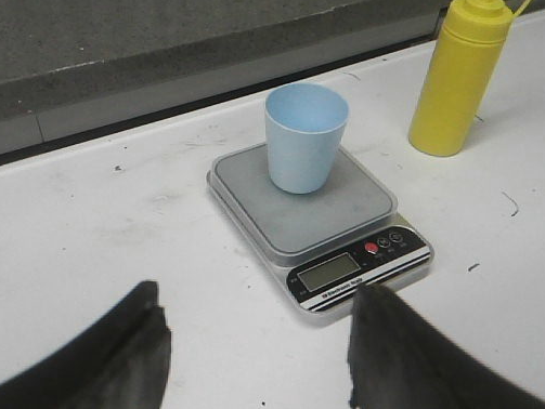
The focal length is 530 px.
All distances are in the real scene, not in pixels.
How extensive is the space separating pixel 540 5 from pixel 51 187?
85.6 cm

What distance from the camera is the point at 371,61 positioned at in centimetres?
77.1

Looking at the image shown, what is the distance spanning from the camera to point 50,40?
0.565 m

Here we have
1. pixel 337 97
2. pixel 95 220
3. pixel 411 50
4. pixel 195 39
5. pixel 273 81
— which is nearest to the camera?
pixel 337 97

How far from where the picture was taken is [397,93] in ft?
2.340

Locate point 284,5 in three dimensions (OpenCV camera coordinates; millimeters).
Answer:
(15, -248, 661)

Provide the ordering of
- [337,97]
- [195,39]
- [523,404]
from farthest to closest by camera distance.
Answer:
[195,39] > [337,97] > [523,404]

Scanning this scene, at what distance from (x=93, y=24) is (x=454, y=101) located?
406 millimetres

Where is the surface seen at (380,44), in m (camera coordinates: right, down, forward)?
(0.158, -0.233, 0.778)

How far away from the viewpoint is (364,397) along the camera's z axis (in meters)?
0.111

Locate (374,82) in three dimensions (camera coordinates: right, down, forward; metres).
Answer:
(0.140, -0.167, 0.730)

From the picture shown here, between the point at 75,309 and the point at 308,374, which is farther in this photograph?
the point at 75,309

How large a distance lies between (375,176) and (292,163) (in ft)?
0.342

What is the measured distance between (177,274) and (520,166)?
0.409m

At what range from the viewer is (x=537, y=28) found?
0.881m

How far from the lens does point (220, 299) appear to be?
18.11 inches

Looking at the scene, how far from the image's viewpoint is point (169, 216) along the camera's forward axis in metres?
0.526

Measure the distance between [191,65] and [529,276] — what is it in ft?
1.356

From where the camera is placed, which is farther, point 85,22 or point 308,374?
point 85,22

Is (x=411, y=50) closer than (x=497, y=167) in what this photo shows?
No

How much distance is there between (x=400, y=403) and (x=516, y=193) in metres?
0.547

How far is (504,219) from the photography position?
21.70 inches

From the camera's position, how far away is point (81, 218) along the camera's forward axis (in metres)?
0.517
